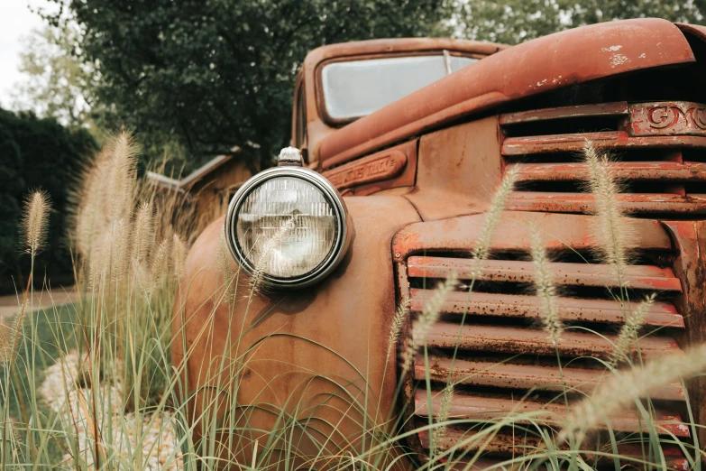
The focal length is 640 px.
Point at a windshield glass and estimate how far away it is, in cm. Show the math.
Location: (380, 82)
Edge pixels: (324, 96), (475, 59)
Apparent span = sqrt((475 - 324)^2 + (96 - 59)^2) = 155 px
Physical span ≈ 51.5 cm
Distance = focal length * physical span / apparent span = 640 * 51.5 / 155 = 212.6 cm
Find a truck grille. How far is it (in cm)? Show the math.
Location: (526, 352)
Edge pixels: (417, 355), (677, 346)
Apparent span = sqrt((677 - 417)^2 + (355 - 346)^2) = 260 px
Physical span ≈ 40.4 cm
Distance = focal length * physical span / apparent span = 640 * 40.4 / 260 = 99.4 cm
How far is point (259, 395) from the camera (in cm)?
102.7
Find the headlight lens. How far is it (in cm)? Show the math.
Location: (288, 226)
Edge pixels: (230, 204), (345, 249)
Apparent span = sqrt((345 - 230)^2 + (249 - 204)^2) = 123 px
Physical span ≈ 20.2 cm
Distance = focal length * physical span / apparent span = 640 * 20.2 / 123 = 105.1 cm
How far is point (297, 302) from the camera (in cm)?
106.3
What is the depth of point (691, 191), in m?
1.062
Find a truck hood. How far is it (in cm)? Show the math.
Location: (518, 80)
Edge pixels: (320, 145), (704, 29)
Apparent span = sqrt((704 - 320)^2 + (145 - 29)^2) = 401 px
Physical span ≈ 71.6 cm
Distance = focal length * physical span / apparent span = 640 * 71.6 / 401 = 114.3 cm
